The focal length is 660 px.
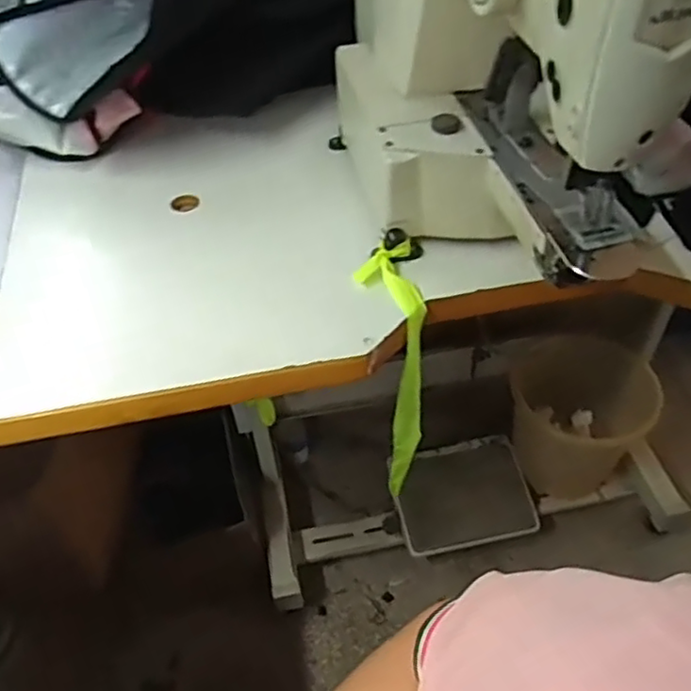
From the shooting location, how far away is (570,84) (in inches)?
19.59

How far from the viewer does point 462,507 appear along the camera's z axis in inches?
51.74

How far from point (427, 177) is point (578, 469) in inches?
36.41

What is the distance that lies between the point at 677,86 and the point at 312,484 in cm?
117.1

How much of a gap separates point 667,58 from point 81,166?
756 millimetres

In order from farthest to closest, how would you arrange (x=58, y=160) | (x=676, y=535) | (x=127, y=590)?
(x=676, y=535)
(x=127, y=590)
(x=58, y=160)

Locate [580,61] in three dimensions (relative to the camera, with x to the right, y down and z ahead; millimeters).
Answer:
(165, -199, 480)

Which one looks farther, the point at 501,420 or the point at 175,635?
the point at 501,420

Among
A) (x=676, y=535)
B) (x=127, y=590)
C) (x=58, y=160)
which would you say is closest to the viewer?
(x=58, y=160)

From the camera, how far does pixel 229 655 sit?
116.0 centimetres

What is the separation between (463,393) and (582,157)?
0.858 meters

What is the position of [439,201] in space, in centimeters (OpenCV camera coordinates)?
(10.2, -15.5, 72.9)

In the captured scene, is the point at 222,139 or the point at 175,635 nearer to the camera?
the point at 222,139

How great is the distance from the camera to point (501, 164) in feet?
2.189

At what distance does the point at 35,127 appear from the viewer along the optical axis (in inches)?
33.79

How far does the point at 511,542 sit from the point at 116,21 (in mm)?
1105

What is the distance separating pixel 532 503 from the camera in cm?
130.1

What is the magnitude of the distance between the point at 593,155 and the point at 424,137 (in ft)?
0.771

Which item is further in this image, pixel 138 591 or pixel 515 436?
pixel 515 436

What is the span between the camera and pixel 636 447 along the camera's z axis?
134.2 centimetres

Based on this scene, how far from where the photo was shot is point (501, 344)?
1.205 m

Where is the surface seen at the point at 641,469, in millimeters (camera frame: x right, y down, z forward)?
(608, 256, 1348)

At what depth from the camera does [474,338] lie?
1222 mm
